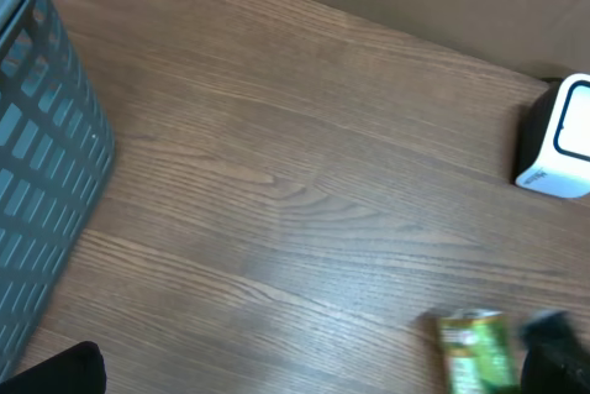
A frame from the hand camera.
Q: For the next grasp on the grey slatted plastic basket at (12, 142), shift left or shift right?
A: left
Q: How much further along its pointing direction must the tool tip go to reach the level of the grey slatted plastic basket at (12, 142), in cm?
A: 17.9
